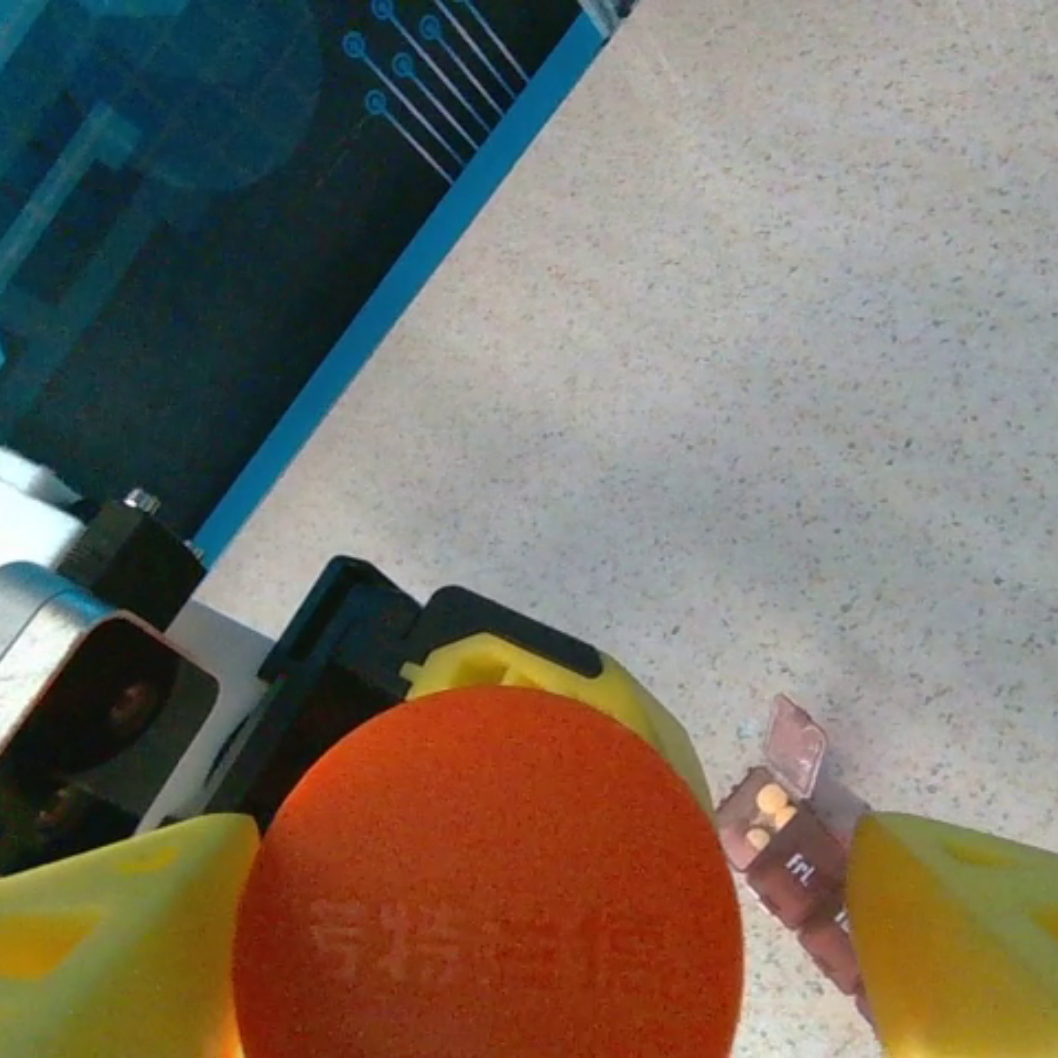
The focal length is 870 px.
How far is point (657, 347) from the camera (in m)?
0.523
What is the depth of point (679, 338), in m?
0.516
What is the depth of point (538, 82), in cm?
74.3
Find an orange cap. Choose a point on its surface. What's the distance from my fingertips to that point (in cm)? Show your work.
Where the fingertips would meet: at (556, 858), depth ≈ 9.3 cm
Orange cap: at (492, 880), depth ≈ 8.3 cm
Forward = object depth − fingertip depth = 8.3 − 9.3 = -1.0 cm
Right of the fingertips ≈ -0.6 cm
Down from the fingertips ≈ -0.2 cm
Distance = √(forward² + right² + down²) = √((-1.0)² + (-0.6)² + (-0.2)²) = 1.2 cm
